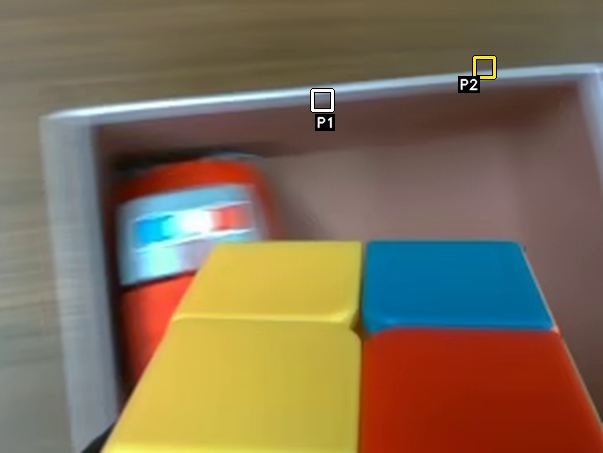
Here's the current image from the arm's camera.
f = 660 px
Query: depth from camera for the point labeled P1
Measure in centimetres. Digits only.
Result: 23.4
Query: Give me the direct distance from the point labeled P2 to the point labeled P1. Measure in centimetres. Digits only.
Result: 13.0
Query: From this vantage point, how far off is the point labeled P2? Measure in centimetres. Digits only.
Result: 32.4
